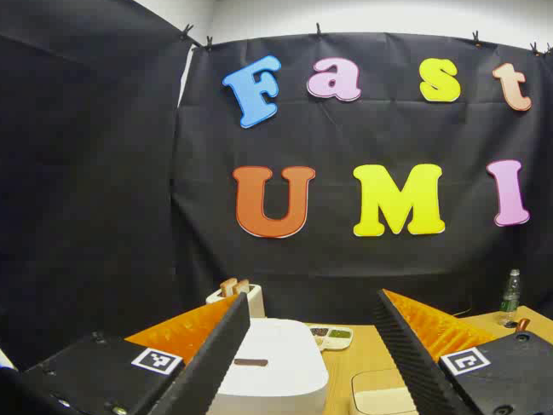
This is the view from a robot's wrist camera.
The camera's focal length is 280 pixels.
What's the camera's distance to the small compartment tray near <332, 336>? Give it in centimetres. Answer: around 74.9 centimetres
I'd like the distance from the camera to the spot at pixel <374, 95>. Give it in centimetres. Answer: around 94.7 centimetres
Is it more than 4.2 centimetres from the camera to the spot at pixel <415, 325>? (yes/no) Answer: yes
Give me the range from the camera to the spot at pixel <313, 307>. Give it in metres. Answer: around 0.947 metres
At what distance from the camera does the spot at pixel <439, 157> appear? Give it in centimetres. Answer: around 87.6 centimetres
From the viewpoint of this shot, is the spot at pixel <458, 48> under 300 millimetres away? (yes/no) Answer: no
